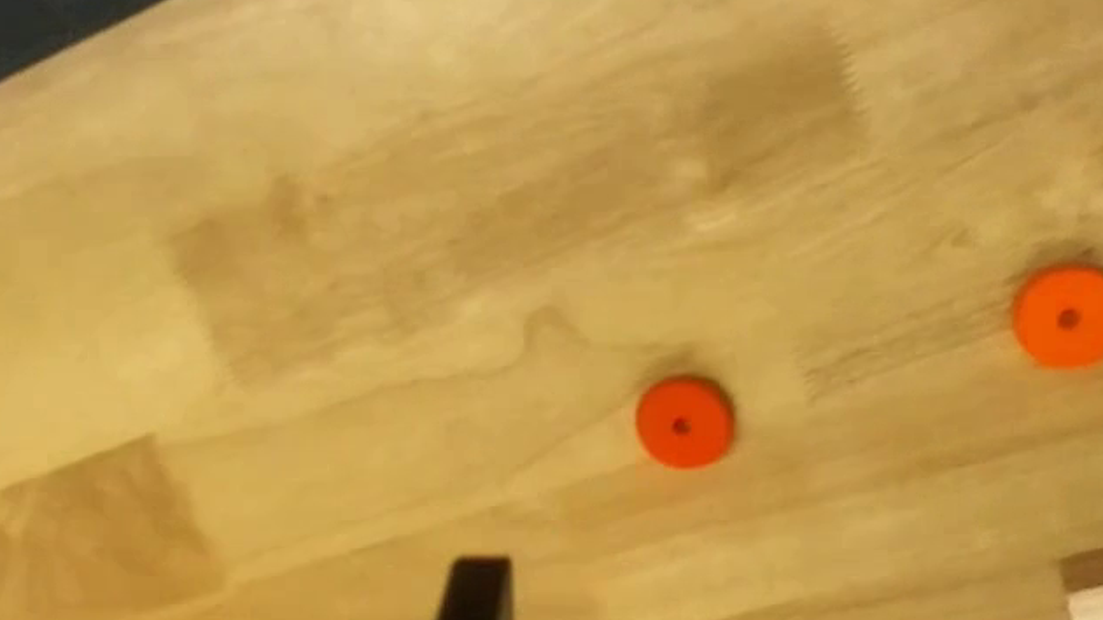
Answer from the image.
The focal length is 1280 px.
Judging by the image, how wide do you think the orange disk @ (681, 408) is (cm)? ~3.6 cm
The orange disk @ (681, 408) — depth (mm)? ~480 mm
